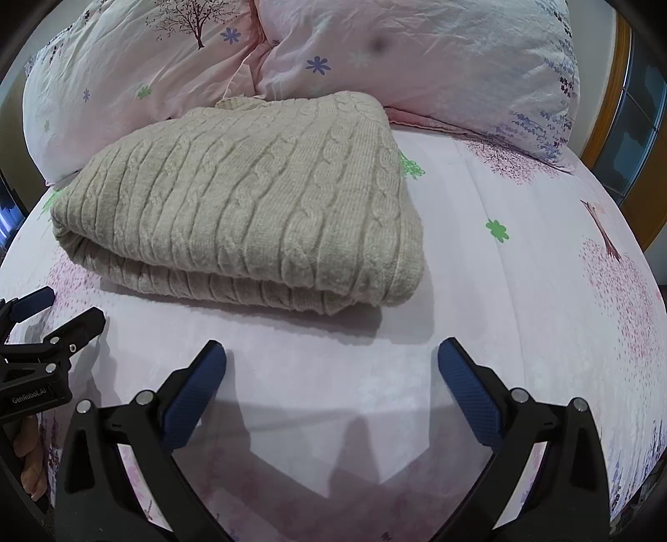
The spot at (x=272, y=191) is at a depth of 3.8 inches.
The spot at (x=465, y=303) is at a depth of 5.2 inches.
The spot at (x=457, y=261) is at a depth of 5.9 inches.
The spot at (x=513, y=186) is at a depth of 8.0 inches.
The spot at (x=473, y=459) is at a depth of 3.3 inches.
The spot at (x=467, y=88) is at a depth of 7.7 inches.
